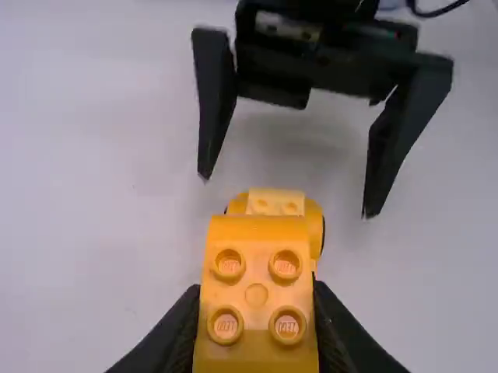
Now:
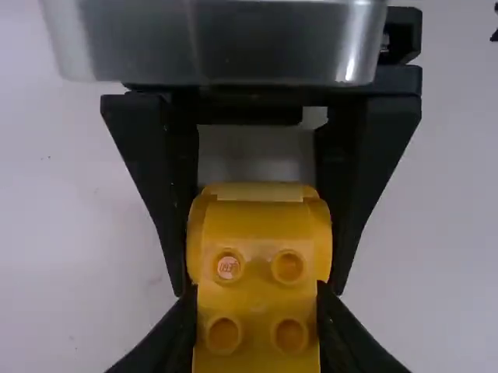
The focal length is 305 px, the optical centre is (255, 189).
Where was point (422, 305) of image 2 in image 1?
[401, 320]
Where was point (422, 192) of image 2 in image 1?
[399, 238]
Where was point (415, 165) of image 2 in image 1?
[393, 219]
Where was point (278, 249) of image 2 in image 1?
moved
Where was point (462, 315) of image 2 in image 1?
[432, 331]
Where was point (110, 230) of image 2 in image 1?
[166, 245]
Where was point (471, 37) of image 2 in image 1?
[430, 140]
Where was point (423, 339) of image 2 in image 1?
[402, 347]
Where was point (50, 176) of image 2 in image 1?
[128, 204]
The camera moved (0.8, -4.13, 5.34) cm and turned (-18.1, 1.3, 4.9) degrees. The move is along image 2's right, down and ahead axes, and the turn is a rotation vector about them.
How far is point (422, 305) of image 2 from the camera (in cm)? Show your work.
Match in image 1: (401, 320)
Lens distortion: small
Without the rotation = (401, 320) rotated by (18.1, -1.3, -4.9) degrees = (388, 205)
Parallax in y = 205 - 305 = -100 px
Pixels from centre = 205 - 189 = 16 px
Depth = (focal length * move down - pixels from centre * move ahead) / parallax = (305 * (-4.13) - 16 * 5.34) / (-100) = (-1259.65 - 85.44) / (-100) = -1345.09 / (-100) = 13.5 cm
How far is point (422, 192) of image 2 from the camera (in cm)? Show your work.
Match in image 1: (399, 238)
Lens distortion: small
Without the rotation = (399, 238) rotated by (18.1, -1.3, -4.9) degrees = (391, 129)
Parallax in y = 129 - 192 = -63 px
Pixels from centre = 129 - 189 = -60 px
Depth = (focal length * move down - pixels from centre * move ahead) / parallax = (305 * (-4.13) - (-60) * 5.34) / (-63) = (-1259.65 - (-320.4)) / (-63) = -939.25 / (-63) = 14.9 cm
